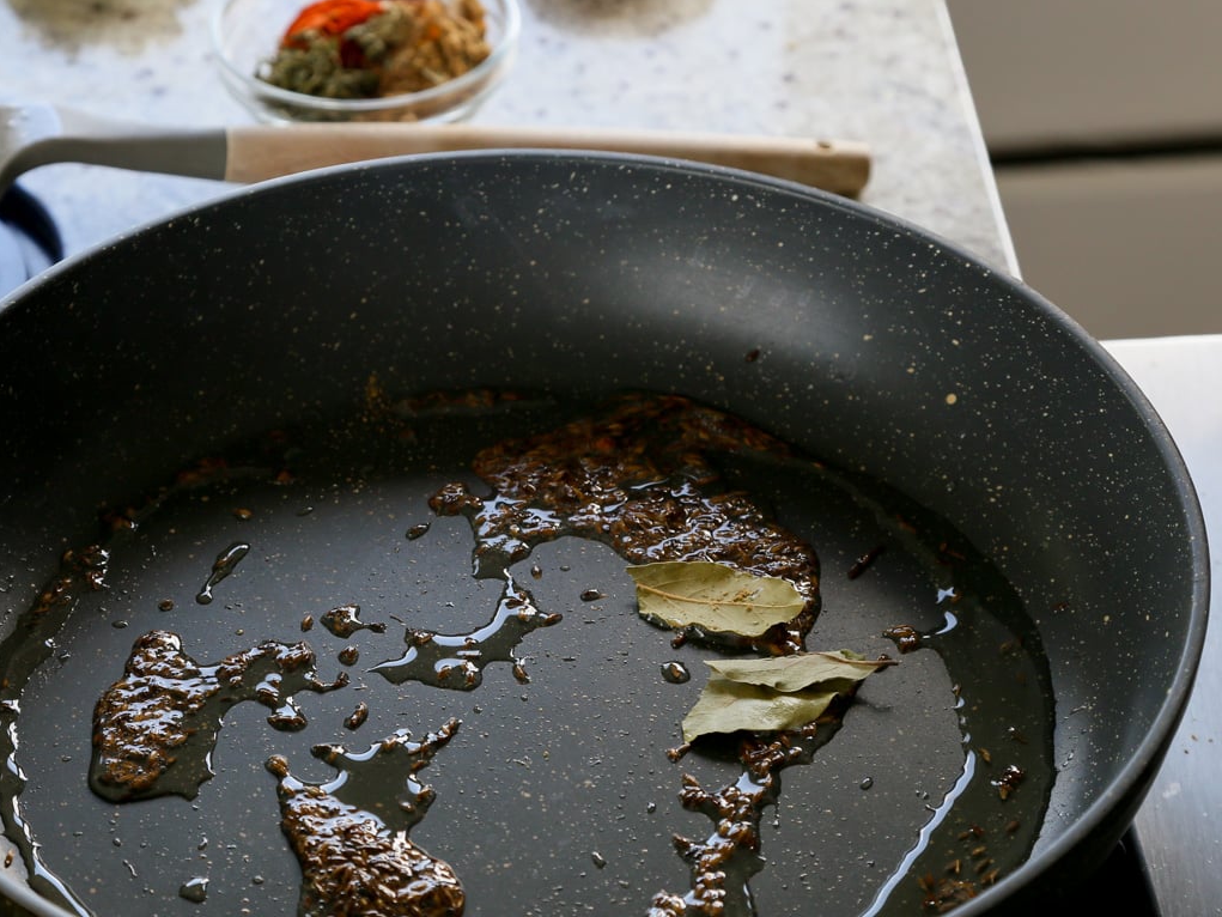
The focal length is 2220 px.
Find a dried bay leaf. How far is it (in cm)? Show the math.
Position in the image: (774, 692)
Edges: (684, 717), (897, 662)
Apparent span = √((897 - 684)² + (717 - 662)²) = 220 px
Physical span ≈ 4.9 cm
Depth = focal length × physical span / apparent span = 2220 × 4.9 / 220 = 49.4 cm
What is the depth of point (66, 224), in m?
0.620
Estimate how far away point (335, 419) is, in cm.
56.5
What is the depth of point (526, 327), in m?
0.573
